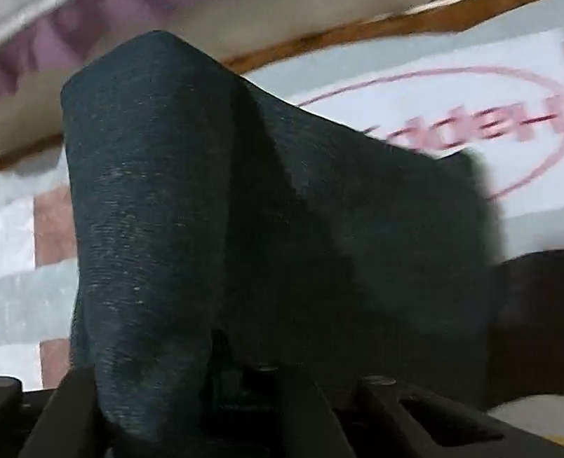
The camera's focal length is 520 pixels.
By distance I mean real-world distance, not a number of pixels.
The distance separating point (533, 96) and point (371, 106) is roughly 10.7 cm.
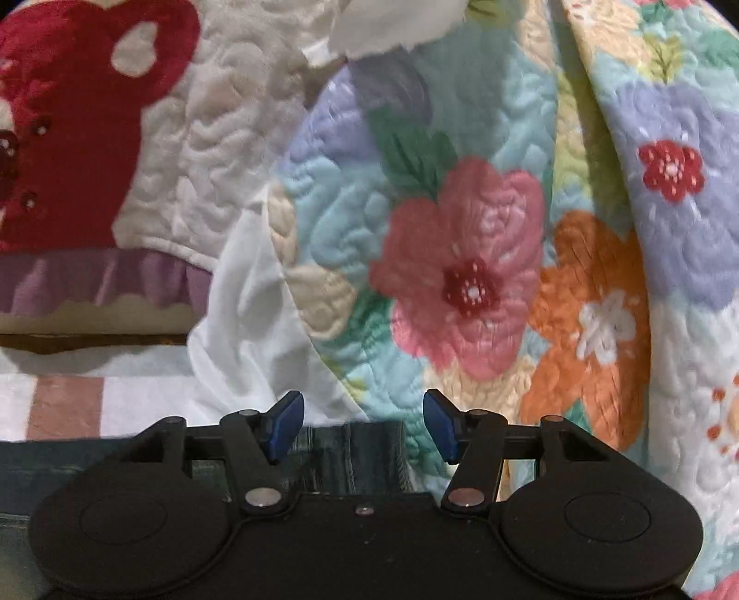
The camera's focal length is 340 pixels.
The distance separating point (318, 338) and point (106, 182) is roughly 18.3 cm.
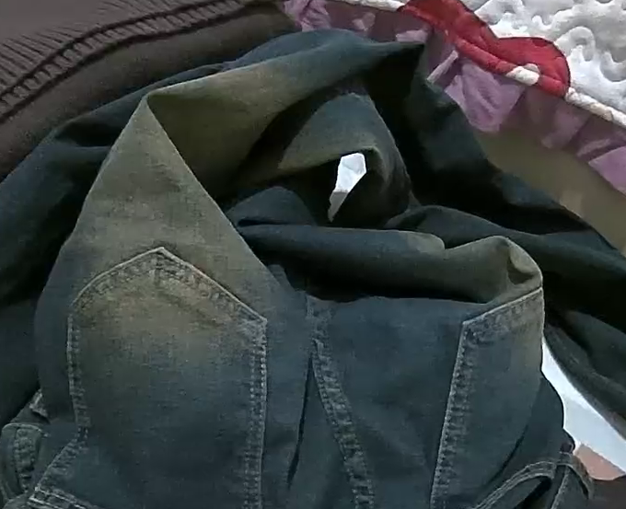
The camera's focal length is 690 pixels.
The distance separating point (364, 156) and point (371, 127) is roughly 2.0 cm.
